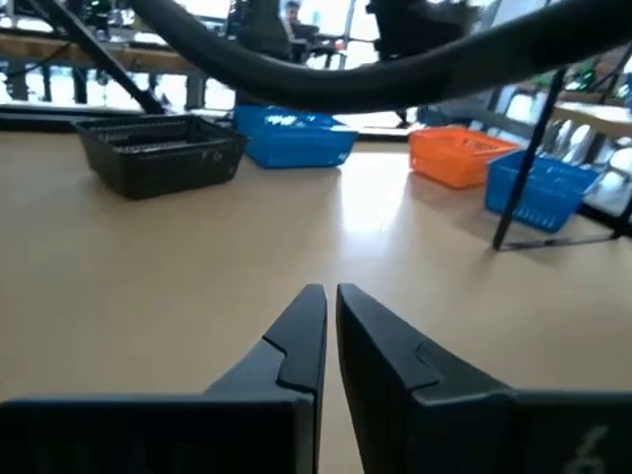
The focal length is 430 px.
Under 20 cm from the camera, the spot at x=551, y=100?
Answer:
No.
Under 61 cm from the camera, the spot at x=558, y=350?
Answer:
Yes.
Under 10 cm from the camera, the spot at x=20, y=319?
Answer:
No.
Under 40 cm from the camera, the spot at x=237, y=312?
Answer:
Yes.
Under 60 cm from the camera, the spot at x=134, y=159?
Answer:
Yes.
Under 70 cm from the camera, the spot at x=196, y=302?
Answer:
Yes.
